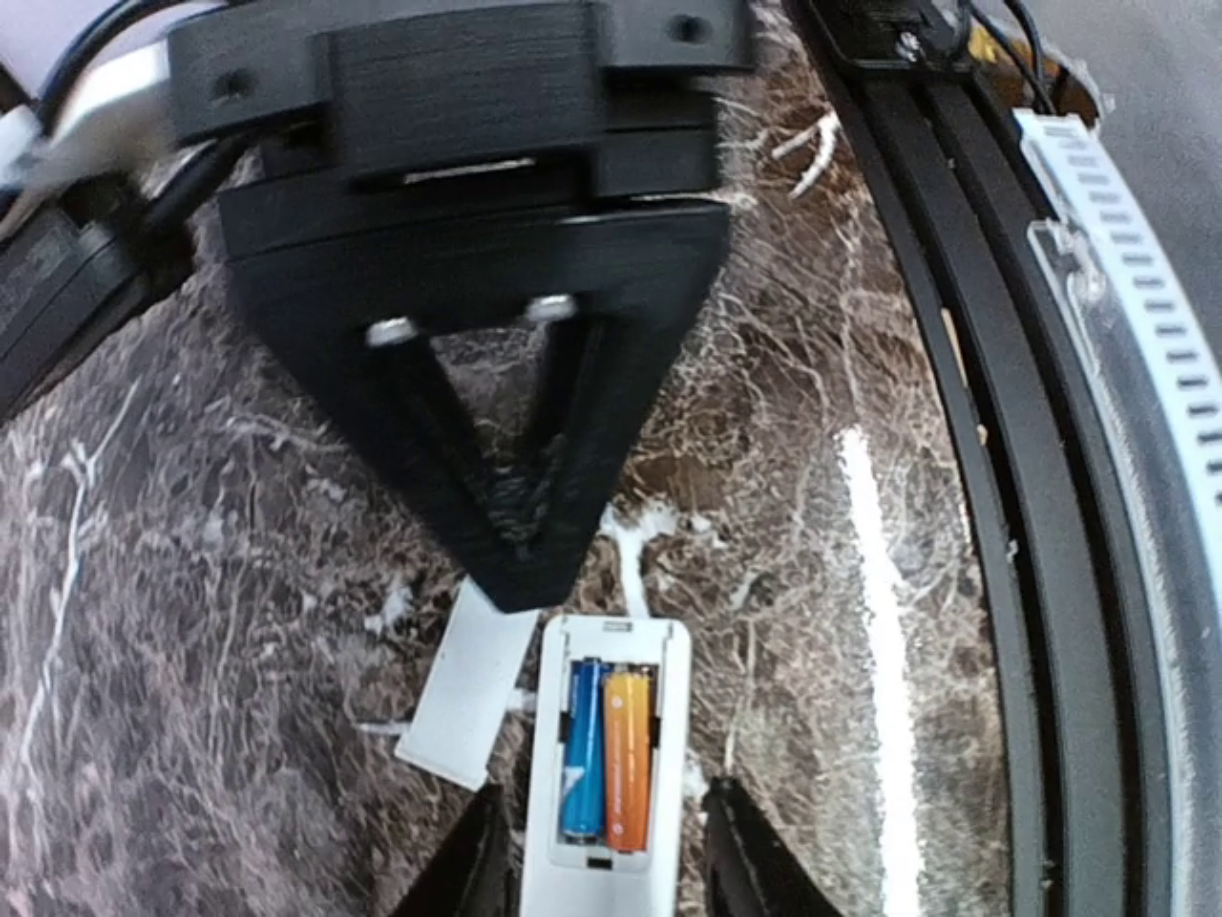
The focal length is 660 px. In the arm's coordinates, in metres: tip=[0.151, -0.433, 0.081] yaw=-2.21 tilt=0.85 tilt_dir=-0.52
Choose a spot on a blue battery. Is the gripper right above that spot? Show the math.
Blue battery: pixel (583, 810)
Spot straight below the gripper: (638, 786)
Error right in the image ≈ -0.013 m
Error up in the image ≈ -0.006 m
Image right, in the arm's axes = (cos(yaw), sin(yaw)) = (cos(-2.21), sin(-2.21)) = (-0.597, -0.803)
Image up, in the arm's axes = (-sin(yaw), cos(yaw)) = (0.803, -0.597)
Move = error right × image right + error up × image up = -0.013 × (-0.597, -0.803) + (-0.006) × (0.803, -0.597) = (0.003, 0.014) m
Target = tip + move = (0.151, -0.433) + (0.003, 0.014) = (0.154, -0.419) m
Distance to move = √(0.003² + 0.014²) = 0.014 m
Lined up (within 0.02 m)? 0.014 < 0.02, so yes
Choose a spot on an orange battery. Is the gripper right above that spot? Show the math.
Orange battery: pixel (625, 688)
Spot straight below the gripper: (638, 786)
Error right in the image ≈ -0.002 m
Error up in the image ≈ 0.022 m
Image right, in the arm's axes = (cos(yaw), sin(yaw)) = (cos(-2.21), sin(-2.21)) = (-0.597, -0.803)
Image up, in the arm's axes = (-sin(yaw), cos(yaw)) = (0.803, -0.597)
Move = error right × image right + error up × image up = -0.002 × (-0.597, -0.803) + 0.022 × (0.803, -0.597) = (0.019, -0.012) m
Target = tip + move = (0.151, -0.433) + (0.019, -0.012) = (0.170, -0.445) m
Distance to move = √(0.019² + (-0.012)²) = 0.022 m
Lined up (within 0.02 m)? 0.022 ≥ 0.02, so no
